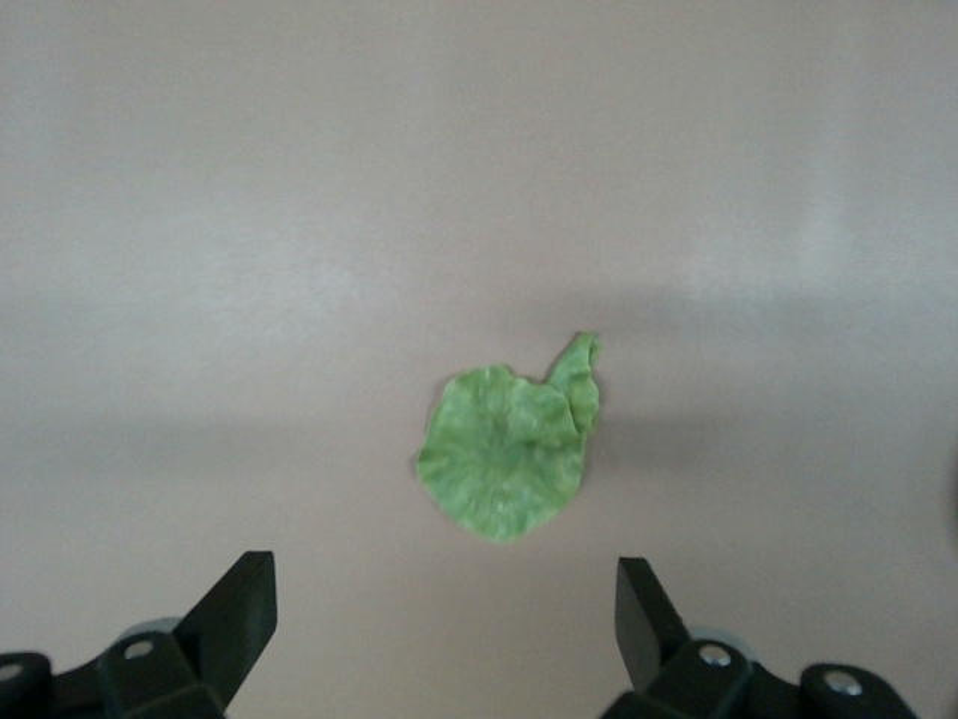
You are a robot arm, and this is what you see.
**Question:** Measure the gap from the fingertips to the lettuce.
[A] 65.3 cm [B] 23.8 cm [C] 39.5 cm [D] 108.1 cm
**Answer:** B

